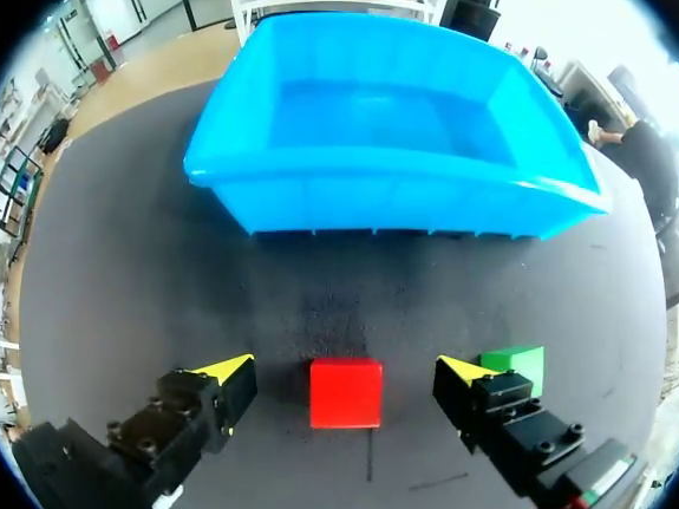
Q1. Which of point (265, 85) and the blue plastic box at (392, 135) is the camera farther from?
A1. Looks like the blue plastic box at (392, 135).

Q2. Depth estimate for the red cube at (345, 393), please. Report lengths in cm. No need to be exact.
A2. Somewhere near 9 cm.

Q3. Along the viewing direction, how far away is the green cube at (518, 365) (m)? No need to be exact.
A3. 0.09 m from the camera.

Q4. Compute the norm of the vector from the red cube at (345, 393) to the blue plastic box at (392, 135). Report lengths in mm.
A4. Somewhere around 165 mm.

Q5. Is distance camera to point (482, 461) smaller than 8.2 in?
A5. yes

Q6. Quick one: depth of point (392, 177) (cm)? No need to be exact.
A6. It's 8 cm away.

